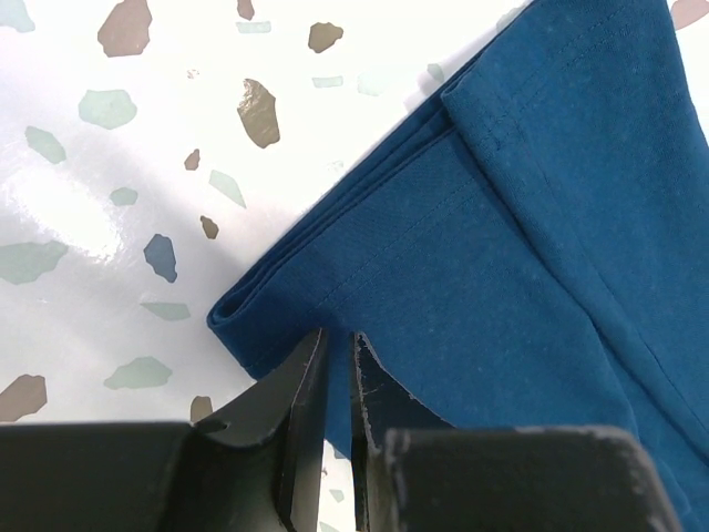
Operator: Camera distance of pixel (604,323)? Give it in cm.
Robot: About 19.6 centimeters
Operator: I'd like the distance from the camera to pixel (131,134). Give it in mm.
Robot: About 128 millimeters
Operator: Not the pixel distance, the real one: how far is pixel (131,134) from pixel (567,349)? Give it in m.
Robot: About 0.193 meters
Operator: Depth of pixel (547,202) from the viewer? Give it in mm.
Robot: About 168 millimeters
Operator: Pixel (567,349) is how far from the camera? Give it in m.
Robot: About 0.197 meters
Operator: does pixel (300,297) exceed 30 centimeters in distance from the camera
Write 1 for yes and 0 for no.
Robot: 0
